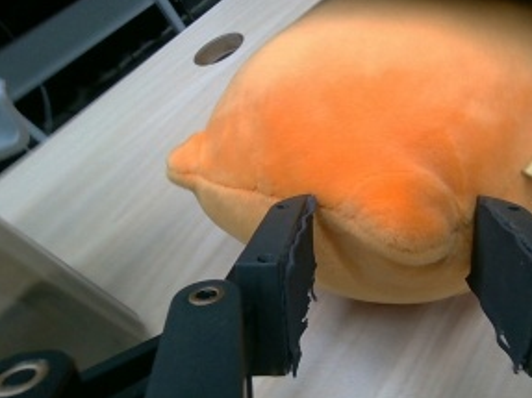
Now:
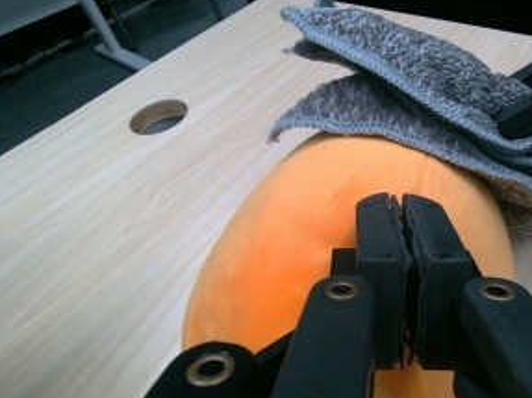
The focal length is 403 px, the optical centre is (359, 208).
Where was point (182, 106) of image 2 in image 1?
[239, 38]
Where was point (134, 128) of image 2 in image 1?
[198, 62]
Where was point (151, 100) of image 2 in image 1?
[211, 37]
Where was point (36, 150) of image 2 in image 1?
[119, 94]
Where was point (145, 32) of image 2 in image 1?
hidden
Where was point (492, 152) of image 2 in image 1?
moved
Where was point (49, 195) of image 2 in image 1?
[131, 124]
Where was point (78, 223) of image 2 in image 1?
[156, 141]
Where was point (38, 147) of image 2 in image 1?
[121, 91]
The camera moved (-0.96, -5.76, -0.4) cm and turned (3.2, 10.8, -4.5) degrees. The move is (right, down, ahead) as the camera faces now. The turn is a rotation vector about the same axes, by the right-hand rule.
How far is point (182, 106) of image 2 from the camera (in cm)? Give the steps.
Same point in image 1: (239, 38)
Lens distortion: small
Corrected for the turn = (239, 38) rotated by (-3.2, -10.8, 4.5) degrees = (168, 40)
Shift in y = 40 − 106 = -66 px
Pixels from centre = 40 − 208 = -168 px
Depth = (focal length × move down − pixels from centre × move ahead) / shift = (403 × (-5.76) − (-168) × (-0.4)) / (-66) = (-2321.28 − 67.2) / (-66) = -2388.48 / (-66) = 36.2 cm
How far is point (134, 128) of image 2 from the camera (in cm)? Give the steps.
Same point in image 1: (198, 62)
Lens distortion: small
Corrected for the turn = (198, 62) rotated by (-3.2, -10.8, 4.5) degrees = (119, 58)
Shift in y = 58 − 128 = -70 px
Pixels from centre = 58 − 208 = -150 px
Depth = (focal length × move down − pixels from centre × move ahead) / shift = (403 × (-5.76) − (-150) × (-0.4)) / (-70) = (-2321.28 − 60) / (-70) = -2381.28 / (-70) = 34.0 cm
